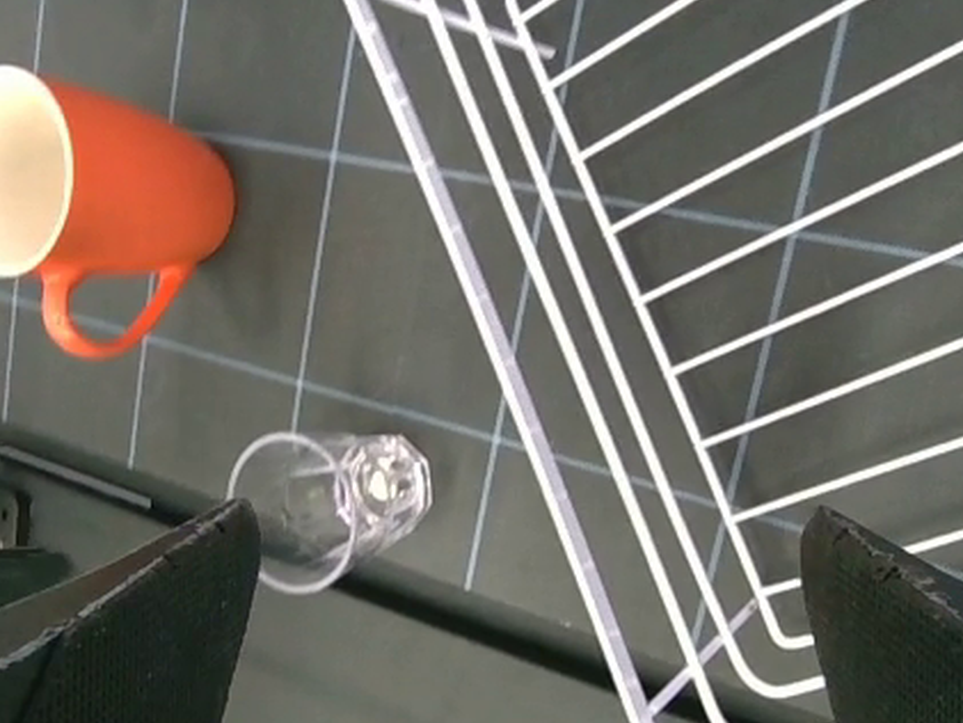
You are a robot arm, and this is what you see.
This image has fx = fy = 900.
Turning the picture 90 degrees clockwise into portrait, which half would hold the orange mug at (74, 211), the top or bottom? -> Top
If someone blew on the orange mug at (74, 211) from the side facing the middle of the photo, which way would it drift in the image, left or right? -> Left
